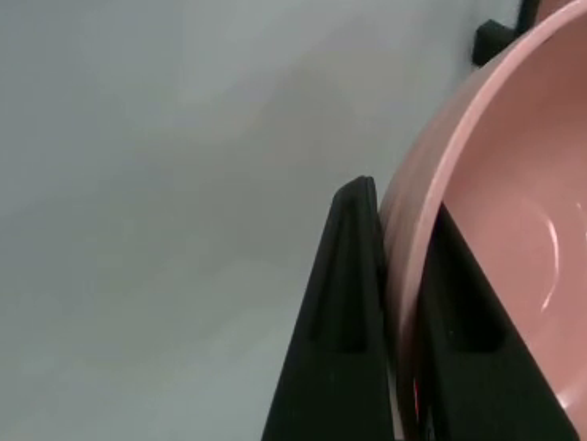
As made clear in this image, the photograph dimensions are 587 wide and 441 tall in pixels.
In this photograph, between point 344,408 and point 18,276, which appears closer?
point 344,408

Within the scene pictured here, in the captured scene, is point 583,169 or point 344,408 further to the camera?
point 583,169

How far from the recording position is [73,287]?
174 mm

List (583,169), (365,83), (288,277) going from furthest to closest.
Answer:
(288,277) → (365,83) → (583,169)

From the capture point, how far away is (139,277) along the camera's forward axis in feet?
0.620

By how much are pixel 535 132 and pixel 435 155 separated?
66 mm

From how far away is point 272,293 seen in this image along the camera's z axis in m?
0.254

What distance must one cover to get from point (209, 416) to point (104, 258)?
0.507 feet

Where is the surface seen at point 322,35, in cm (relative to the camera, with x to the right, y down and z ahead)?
(1.0, -6.0, 17.2)

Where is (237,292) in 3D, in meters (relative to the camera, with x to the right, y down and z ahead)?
(-0.024, 0.032, 0.234)

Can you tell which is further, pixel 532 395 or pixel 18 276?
pixel 18 276

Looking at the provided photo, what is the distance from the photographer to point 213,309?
232 mm

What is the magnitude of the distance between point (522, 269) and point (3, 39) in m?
0.198

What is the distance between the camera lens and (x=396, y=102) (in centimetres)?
22.0

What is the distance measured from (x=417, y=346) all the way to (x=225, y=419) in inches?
9.92

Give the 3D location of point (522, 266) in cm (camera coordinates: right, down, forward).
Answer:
(7.3, 1.5, 15.9)

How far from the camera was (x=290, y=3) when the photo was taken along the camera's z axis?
156mm

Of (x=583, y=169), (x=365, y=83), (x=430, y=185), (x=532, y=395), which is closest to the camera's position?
(x=532, y=395)

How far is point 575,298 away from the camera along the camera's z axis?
0.161 metres

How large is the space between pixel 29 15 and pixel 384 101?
0.444ft

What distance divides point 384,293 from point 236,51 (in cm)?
9.4

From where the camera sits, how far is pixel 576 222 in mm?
158

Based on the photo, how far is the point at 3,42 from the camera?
19.9cm
